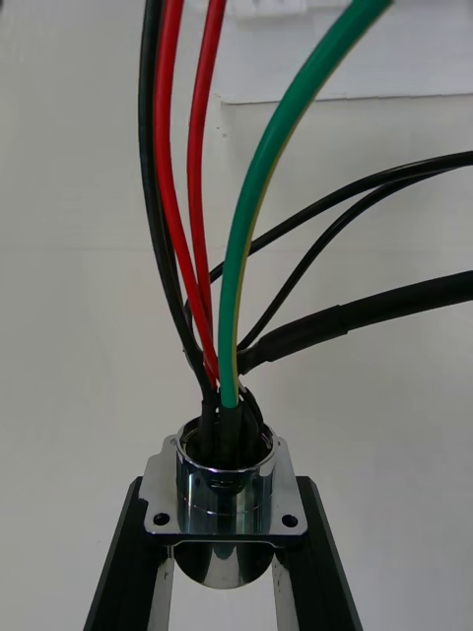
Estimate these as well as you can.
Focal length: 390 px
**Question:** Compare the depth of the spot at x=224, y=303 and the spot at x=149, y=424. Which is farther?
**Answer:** the spot at x=149, y=424

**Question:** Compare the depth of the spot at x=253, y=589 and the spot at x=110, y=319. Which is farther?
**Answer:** the spot at x=110, y=319

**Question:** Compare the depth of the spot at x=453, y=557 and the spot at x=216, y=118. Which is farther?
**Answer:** the spot at x=216, y=118

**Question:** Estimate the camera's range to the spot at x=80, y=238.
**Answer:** around 31.1 centimeters

